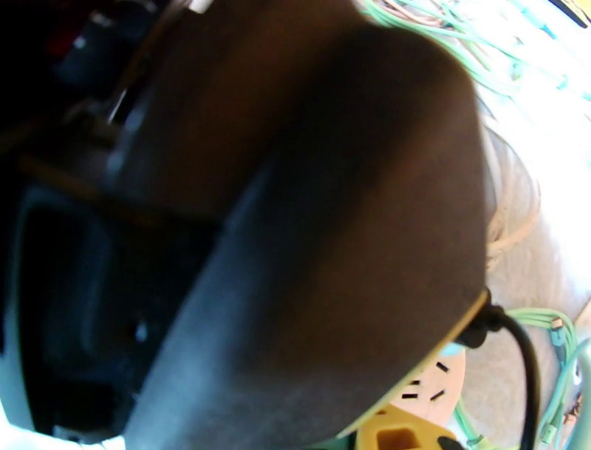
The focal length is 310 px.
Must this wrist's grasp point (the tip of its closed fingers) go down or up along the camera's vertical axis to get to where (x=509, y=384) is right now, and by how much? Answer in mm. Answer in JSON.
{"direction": "down", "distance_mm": 41}

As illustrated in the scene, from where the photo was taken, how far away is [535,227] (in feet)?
0.498

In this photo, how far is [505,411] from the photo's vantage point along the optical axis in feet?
0.479

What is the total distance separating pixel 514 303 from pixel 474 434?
0.087 meters

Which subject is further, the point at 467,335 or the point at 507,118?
the point at 507,118

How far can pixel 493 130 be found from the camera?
15.5cm

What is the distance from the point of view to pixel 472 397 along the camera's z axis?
0.484ft

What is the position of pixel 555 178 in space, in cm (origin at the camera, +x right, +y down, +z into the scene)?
(17.1, -4.3, 15.3)

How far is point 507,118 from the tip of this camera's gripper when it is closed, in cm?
19.4

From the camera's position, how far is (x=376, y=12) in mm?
157

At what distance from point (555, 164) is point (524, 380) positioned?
147mm

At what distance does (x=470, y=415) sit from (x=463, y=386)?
0.024m

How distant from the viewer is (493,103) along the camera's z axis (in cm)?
15.6

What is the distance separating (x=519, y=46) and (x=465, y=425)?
278 mm

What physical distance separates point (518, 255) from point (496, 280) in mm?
23

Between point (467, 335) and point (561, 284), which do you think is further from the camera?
point (561, 284)

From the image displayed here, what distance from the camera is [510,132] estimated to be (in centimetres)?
15.5

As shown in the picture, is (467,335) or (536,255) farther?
(536,255)

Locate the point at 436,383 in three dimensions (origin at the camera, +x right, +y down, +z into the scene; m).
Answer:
(0.057, 0.061, 0.116)

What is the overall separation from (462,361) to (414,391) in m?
0.026

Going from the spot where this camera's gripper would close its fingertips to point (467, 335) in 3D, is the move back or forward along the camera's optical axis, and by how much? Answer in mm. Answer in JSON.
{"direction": "back", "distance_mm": 30}

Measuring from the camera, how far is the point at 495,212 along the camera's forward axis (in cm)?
15.3

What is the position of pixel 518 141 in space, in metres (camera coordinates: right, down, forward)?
(0.137, -0.064, 0.155)

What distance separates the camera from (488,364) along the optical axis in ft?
0.487

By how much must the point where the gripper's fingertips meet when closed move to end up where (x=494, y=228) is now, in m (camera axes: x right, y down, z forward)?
(0.106, -0.057, 0.063)
